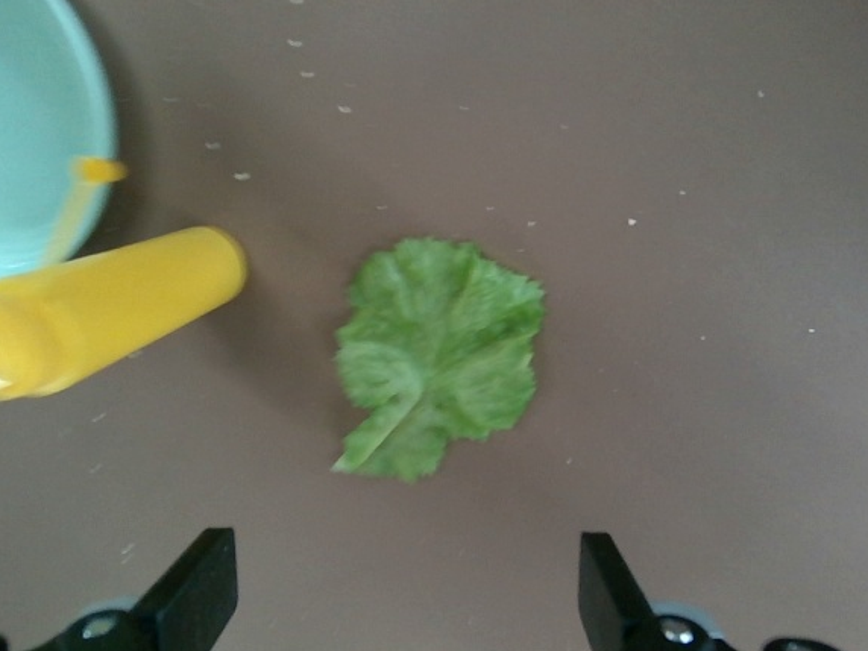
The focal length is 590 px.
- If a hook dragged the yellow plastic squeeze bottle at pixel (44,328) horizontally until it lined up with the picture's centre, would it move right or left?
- right
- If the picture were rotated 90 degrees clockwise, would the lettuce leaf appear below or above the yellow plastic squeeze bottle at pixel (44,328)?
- below
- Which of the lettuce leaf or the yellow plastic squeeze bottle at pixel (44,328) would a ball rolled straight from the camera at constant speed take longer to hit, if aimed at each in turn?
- the lettuce leaf
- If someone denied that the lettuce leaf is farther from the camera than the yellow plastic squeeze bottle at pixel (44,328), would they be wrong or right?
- wrong
